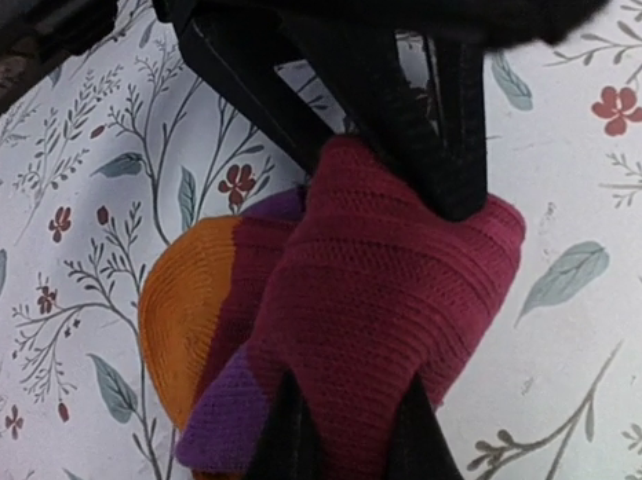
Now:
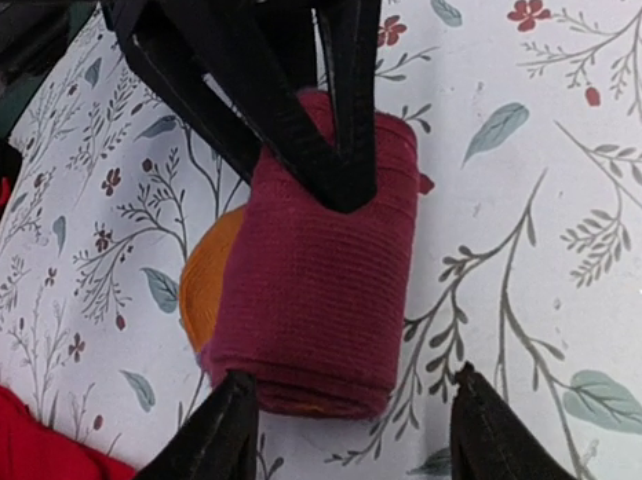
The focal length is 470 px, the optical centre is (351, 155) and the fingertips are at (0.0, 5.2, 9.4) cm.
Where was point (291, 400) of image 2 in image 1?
out of view
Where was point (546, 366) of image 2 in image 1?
out of view
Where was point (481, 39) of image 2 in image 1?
[556, 136]
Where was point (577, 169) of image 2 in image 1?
out of view
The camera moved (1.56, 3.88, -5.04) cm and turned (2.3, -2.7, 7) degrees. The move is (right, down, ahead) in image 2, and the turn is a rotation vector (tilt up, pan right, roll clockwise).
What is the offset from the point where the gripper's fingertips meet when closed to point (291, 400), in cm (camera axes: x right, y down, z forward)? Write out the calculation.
In image 1: out of view, so can't triangulate
Estimated depth ≈ 10.8 cm
Right of the camera ≈ -1.5 cm
Down from the camera ≈ 6.3 cm
From the fingertips = (right, down, depth) - fingertips = (-1.5, 6.3, 10.8) - (0.0, 5.2, 9.4) = (-1.5, 1.1, 1.4) cm
Is that point where the fingertips would close? maybe
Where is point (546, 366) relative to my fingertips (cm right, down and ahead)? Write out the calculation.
In image 1: out of view, so can't triangulate
Estimated depth ≈ 11.8 cm
Right of the camera ≈ 5.6 cm
Down from the camera ≈ 6.1 cm
From the fingertips = (right, down, depth) - fingertips = (5.6, 6.1, 11.8) - (0.0, 5.2, 9.4) = (5.6, 0.9, 2.4) cm
Is that point where the fingertips would close? no
